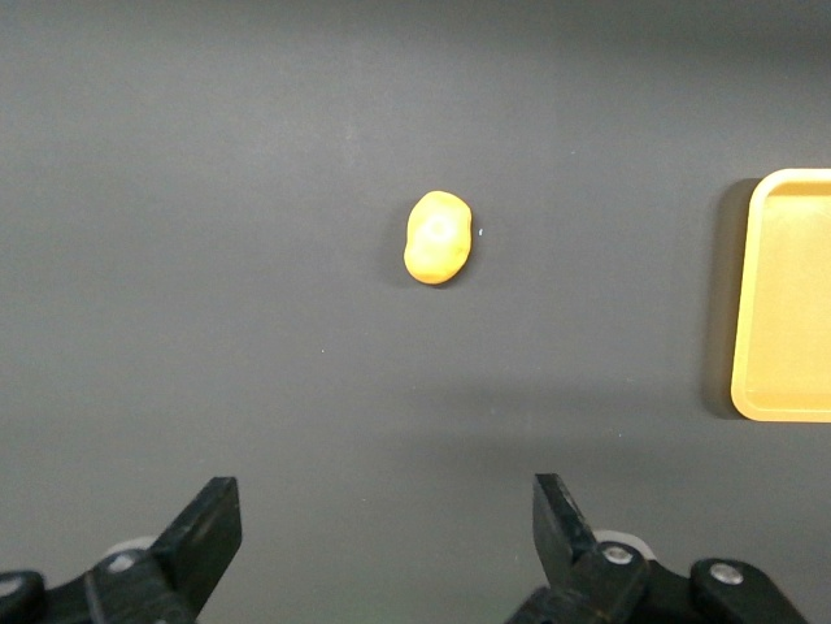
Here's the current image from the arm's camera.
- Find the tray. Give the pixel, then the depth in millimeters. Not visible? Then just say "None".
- (784,299), 538 mm
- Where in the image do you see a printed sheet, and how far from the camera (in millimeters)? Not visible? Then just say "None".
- None
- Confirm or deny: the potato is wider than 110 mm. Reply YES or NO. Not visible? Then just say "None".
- NO
